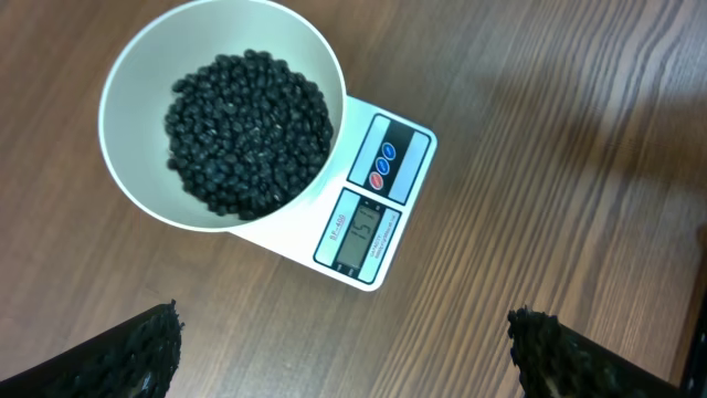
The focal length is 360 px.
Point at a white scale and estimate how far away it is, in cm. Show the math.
Location: (337, 231)
Opposite edges: (304, 265), (374, 106)
Size in the image = sqrt((374 - 304)^2 + (265 - 106)^2) = 174 px
True size ≈ 15.0 cm
Depth = focal length * true size / size in the image = 360 * 15.0 / 174 = 31.0 cm
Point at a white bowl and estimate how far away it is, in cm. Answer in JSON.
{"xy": [210, 28], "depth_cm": 26.7}
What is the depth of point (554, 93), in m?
0.34
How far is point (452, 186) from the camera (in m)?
0.33
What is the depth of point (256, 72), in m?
0.29
